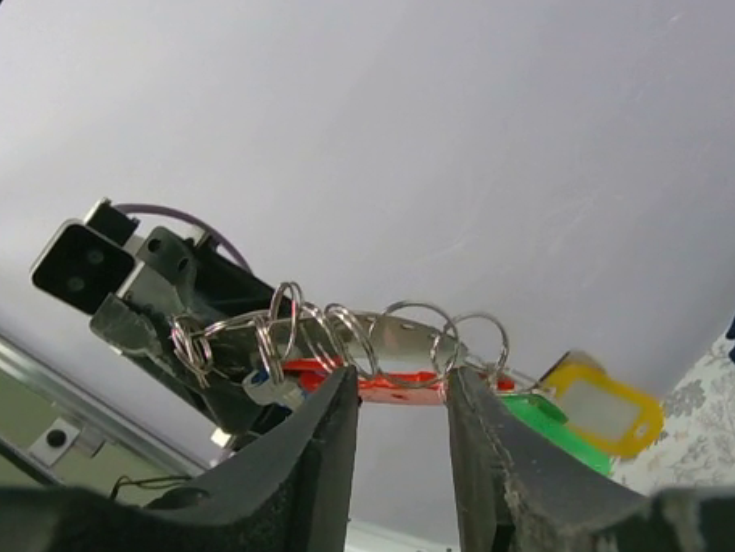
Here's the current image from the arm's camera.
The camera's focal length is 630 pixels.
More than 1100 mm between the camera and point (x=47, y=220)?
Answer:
No.
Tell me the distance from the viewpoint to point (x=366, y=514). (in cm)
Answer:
87.6 cm.
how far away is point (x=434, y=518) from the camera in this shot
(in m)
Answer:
0.874 m.
